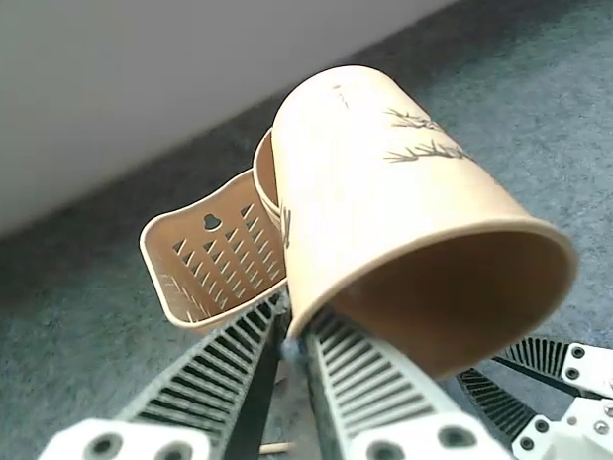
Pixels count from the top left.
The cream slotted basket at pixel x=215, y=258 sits 312 millimetres from the camera.
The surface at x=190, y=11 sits 407 millimetres from the camera.
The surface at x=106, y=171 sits 483 millimetres from the camera.
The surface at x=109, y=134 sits 453 millimetres from the camera.
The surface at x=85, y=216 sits 467 millimetres from the camera.
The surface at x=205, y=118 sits 502 millimetres from the camera.
